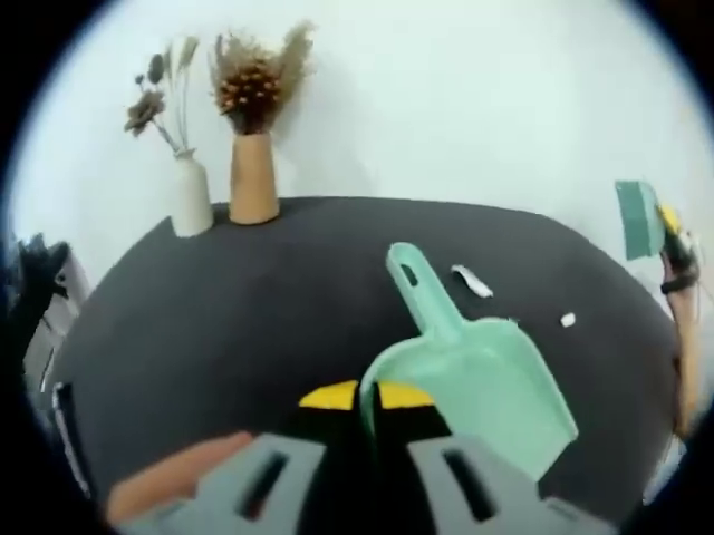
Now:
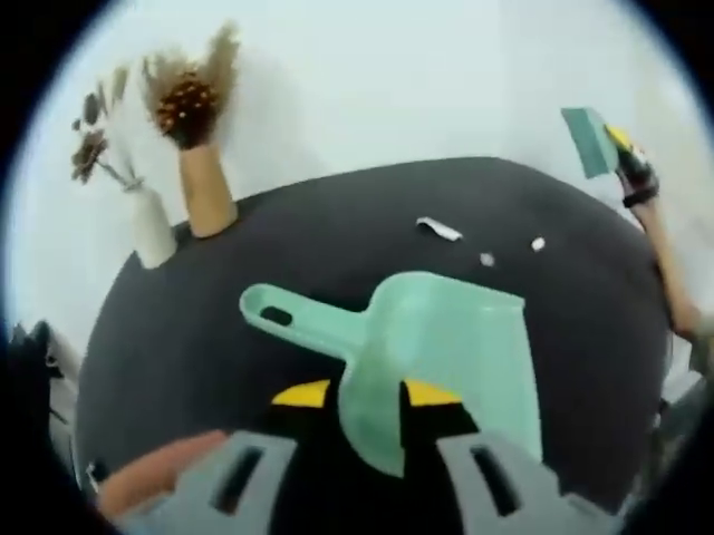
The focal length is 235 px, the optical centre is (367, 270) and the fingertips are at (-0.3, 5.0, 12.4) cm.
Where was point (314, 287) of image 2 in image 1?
[338, 304]
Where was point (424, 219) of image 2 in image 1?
[459, 267]
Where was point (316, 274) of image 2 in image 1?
[341, 293]
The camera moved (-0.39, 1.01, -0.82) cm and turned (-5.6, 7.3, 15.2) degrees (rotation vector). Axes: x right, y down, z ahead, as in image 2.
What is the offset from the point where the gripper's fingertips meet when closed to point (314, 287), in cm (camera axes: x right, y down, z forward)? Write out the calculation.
In image 1: (338, 304)
Lens distortion: small
Corrected for the turn = (338, 304) rotated by (5.6, -7.3, -15.2) degrees = (315, 292)
Parallax in y = 292 - 287 = 5 px, too small to triangulate
Estimated depth ≈ 20.2 cm
Right of the camera ≈ -4.7 cm
Down from the camera ≈ 1.4 cm
Offset = (right, down, depth) - fingertips = (-4.7, 1.4, 20.2) - (-0.3, 5.0, 12.4) = (-4.4, -3.6, 7.8) cm
Would the fingertips close on that exact spot? no
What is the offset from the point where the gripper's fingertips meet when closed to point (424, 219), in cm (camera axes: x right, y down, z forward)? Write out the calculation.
In image 1: (459, 267)
Lens distortion: small
Corrected for the turn = (459, 267) rotated by (5.6, -7.3, -15.2) degrees = (420, 225)
Parallax in y = 225 - 219 = 6 px, too small to triangulate
Estimated depth ≈ 27.9 cm
Right of the camera ≈ 7.0 cm
Down from the camera ≈ -6.4 cm
Offset = (right, down, depth) - fingertips = (7.0, -6.4, 27.9) - (-0.3, 5.0, 12.4) = (7.3, -11.4, 15.5) cm
Would the fingertips close on that exact spot? no
